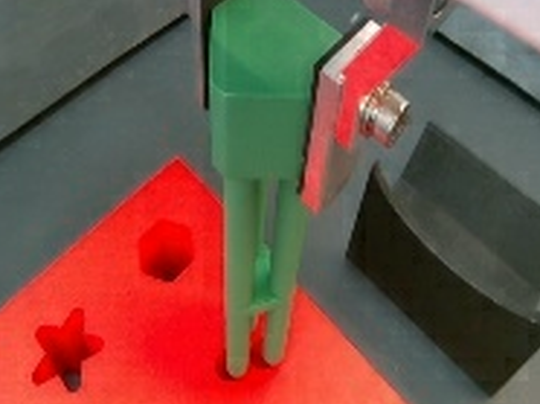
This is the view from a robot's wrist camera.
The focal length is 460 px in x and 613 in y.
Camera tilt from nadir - 40 deg
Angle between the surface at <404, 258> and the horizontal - 90 deg
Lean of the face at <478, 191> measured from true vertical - 35 deg
